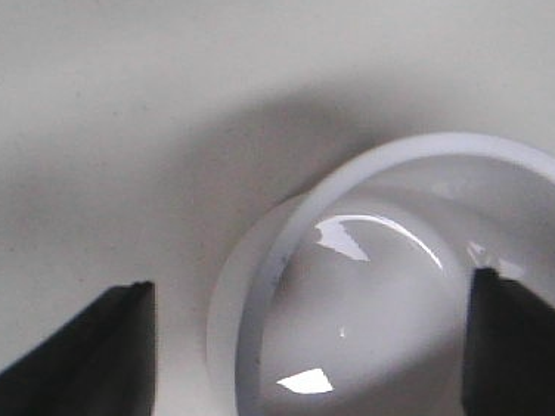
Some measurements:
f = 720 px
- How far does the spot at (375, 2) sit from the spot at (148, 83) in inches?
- approximately 3.1in
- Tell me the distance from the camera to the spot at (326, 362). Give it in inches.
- approximately 8.7in
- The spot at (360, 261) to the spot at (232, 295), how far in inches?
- approximately 1.6in
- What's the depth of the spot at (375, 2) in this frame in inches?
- approximately 9.2in
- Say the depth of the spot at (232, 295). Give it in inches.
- approximately 8.4in
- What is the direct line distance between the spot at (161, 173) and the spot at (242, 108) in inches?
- approximately 1.2in
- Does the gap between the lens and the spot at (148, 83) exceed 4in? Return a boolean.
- true
